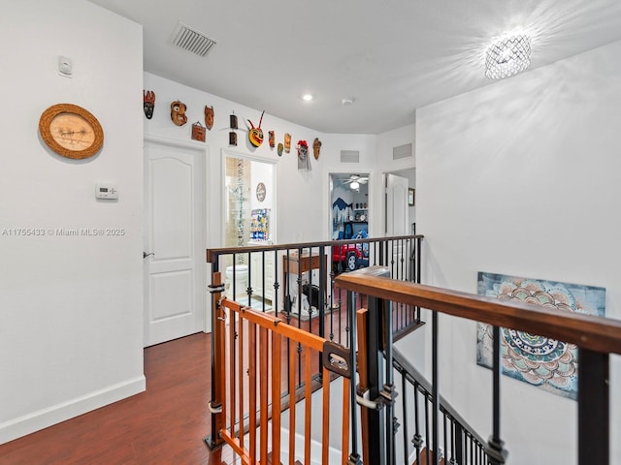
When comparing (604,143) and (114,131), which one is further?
(604,143)

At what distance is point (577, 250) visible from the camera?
8.13 ft

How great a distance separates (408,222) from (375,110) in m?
2.63

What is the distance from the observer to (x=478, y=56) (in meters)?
2.48

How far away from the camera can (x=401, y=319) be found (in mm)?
3324

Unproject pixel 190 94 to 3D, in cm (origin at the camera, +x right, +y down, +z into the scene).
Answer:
(-127, -146, 300)

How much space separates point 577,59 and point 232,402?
375cm

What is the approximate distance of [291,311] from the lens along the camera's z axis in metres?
3.87

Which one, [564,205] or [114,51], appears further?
[564,205]

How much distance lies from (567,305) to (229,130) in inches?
150

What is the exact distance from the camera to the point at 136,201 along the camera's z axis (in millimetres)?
2090

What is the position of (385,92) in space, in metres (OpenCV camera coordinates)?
(0.84, -1.56, 3.15)

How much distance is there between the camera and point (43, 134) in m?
1.72

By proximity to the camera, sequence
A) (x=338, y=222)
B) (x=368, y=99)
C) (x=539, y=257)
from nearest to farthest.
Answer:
(x=539, y=257)
(x=368, y=99)
(x=338, y=222)

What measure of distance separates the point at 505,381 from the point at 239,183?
4263mm

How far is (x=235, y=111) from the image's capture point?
337 cm

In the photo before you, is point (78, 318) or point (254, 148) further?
point (254, 148)

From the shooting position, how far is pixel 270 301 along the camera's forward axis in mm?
4258

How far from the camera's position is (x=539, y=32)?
216 centimetres

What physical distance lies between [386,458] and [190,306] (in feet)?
8.91

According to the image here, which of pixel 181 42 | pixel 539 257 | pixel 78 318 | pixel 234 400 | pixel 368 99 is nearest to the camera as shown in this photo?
pixel 234 400

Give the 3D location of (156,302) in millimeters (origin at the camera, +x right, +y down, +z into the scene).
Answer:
(-1539, 704, 2832)

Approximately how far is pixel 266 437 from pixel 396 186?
13.2ft
